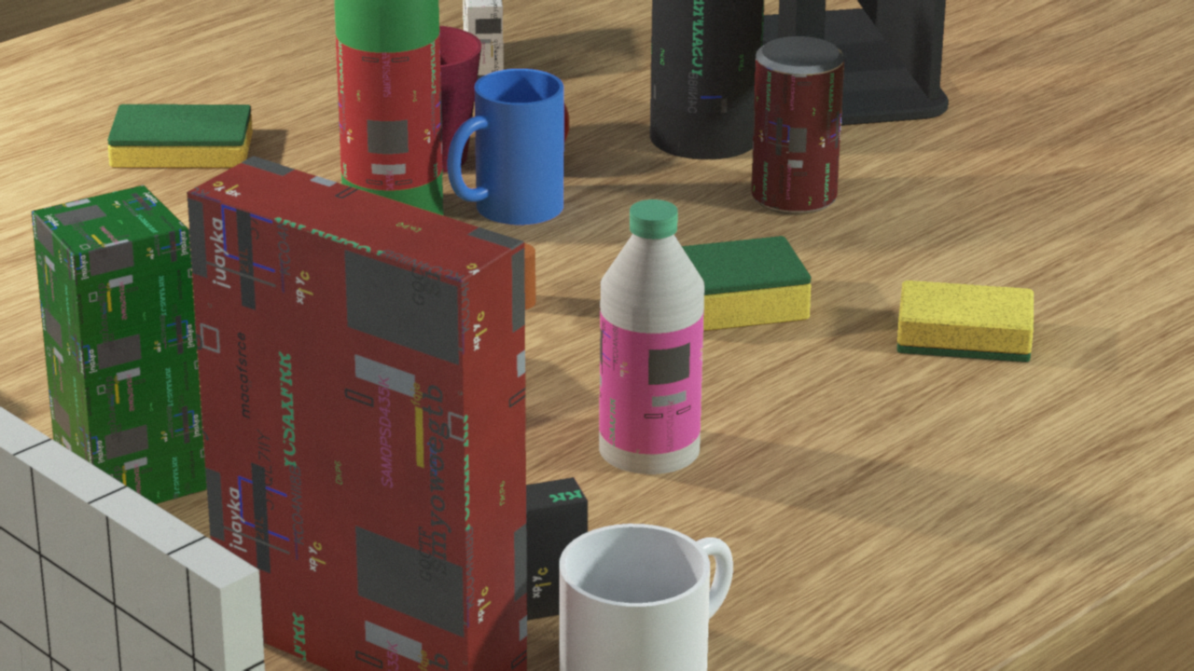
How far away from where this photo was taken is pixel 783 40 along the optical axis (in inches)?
85.73

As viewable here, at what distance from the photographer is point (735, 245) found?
2.069 meters

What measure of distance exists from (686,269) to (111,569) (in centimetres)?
65.0

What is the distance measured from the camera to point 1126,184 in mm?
2243

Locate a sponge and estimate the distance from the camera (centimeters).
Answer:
[751, 282], 201.9 centimeters

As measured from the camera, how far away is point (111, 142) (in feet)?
7.364

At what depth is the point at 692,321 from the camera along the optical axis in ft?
5.970

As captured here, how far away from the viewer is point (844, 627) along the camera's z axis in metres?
1.709

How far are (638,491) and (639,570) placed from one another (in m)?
0.175

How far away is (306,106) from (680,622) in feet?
2.900

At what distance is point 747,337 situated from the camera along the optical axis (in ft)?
6.632

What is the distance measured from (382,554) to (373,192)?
0.585 m

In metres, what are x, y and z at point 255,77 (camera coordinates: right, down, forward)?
(-0.286, -0.215, 2.413)

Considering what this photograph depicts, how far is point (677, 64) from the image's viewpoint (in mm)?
2246

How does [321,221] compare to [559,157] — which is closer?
[321,221]

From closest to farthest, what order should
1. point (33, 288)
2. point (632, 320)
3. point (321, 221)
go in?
point (321, 221) < point (632, 320) < point (33, 288)

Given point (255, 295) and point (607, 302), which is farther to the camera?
point (607, 302)

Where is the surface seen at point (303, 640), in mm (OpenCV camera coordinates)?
(-169, 176, 1668)
